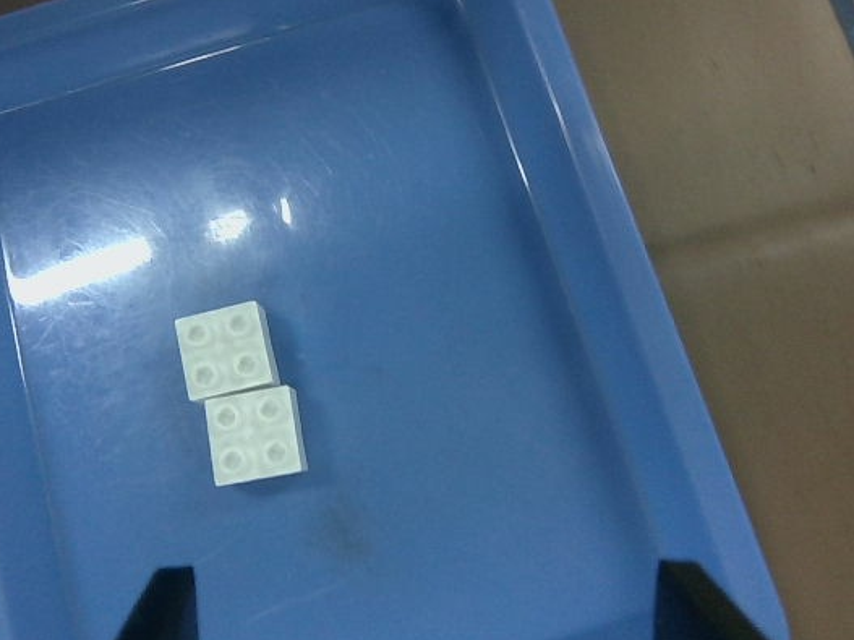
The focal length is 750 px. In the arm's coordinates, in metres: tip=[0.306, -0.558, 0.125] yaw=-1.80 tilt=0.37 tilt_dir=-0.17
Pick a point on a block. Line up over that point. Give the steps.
Block: pixel (253, 426)
Going straight down, the gripper lands at: (409, 548)
Error right in the image ≈ -0.054 m
Error up in the image ≈ 0.044 m
Image right, in the arm's axes = (cos(yaw), sin(yaw)) = (cos(-1.80), sin(-1.80)) = (-0.227, -0.974)
Image up, in the arm's axes = (-sin(yaw), cos(yaw)) = (0.974, -0.227)
Move = error right · image right + error up · image up = -0.054 · (-0.227, -0.974) + 0.044 · (0.974, -0.227) = (0.055, 0.043) m
Goal = tip + move = (0.306, -0.558) + (0.055, 0.043) = (0.361, -0.515) m
Distance to move = √(0.055² + 0.043²) = 0.070 m
Already lined up (within 0.02 m)? 0.070 ≥ 0.02, so no
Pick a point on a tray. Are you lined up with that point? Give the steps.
Tray: pixel (328, 122)
Going straight down, the gripper lands at: (409, 548)
Error right in the image ≈ -0.028 m
Error up in the image ≈ 0.172 m
Image right, in the arm's axes = (cos(yaw), sin(yaw)) = (cos(-1.80), sin(-1.80)) = (-0.227, -0.974)
Image up, in the arm's axes = (-sin(yaw), cos(yaw)) = (0.974, -0.227)
Move = error right · image right + error up · image up = -0.028 · (-0.227, -0.974) + 0.172 · (0.974, -0.227) = (0.174, -0.012) m
Goal = tip + move = (0.306, -0.558) + (0.174, -0.012) = (0.480, -0.570) m
Distance to move = √(0.174² + (-0.012)²) = 0.174 m
Lined up (within 0.02 m)? 0.174 ≥ 0.02, so no
